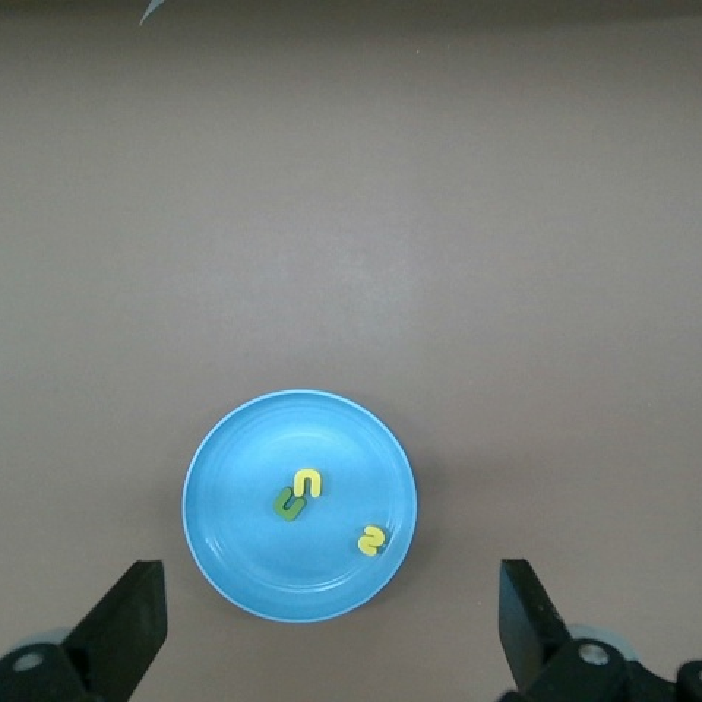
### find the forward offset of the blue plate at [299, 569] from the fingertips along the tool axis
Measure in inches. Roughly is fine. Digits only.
13

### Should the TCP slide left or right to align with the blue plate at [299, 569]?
left

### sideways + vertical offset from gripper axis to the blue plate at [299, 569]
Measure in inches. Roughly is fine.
2 left, 6 down

